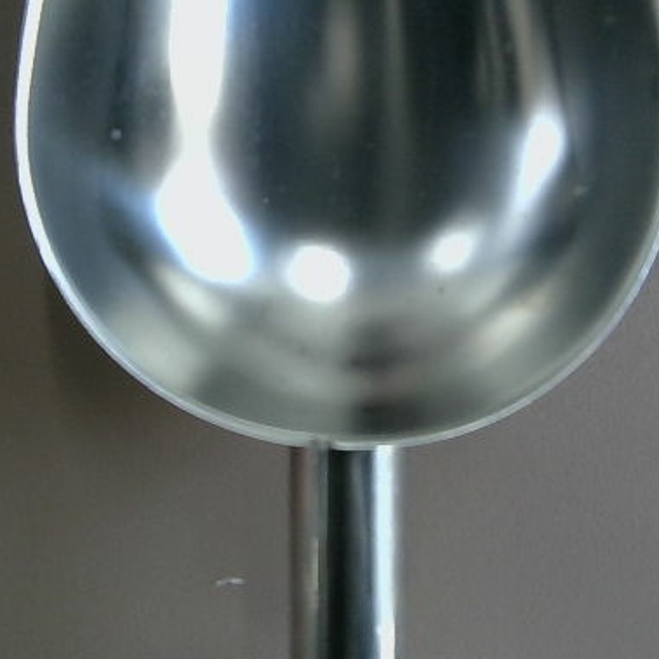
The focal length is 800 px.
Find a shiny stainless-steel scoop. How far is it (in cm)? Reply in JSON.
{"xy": [350, 148], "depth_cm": 13.8}
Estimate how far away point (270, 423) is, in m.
0.120
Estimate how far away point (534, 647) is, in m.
0.181
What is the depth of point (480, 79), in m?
0.137
